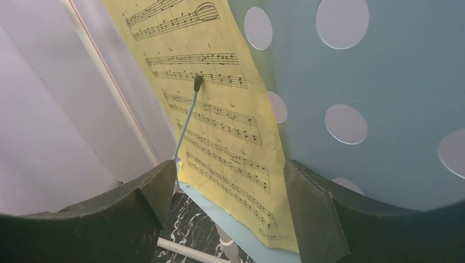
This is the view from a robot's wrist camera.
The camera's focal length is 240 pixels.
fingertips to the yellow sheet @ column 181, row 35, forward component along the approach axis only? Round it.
I'd say 9 cm.
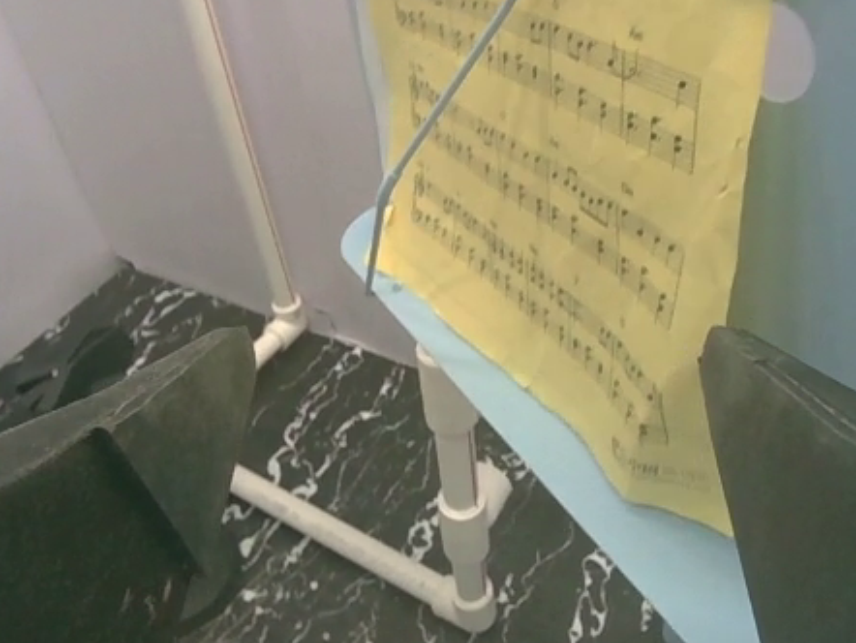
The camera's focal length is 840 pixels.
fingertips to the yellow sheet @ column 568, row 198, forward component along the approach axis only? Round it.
I'd say 8 cm.
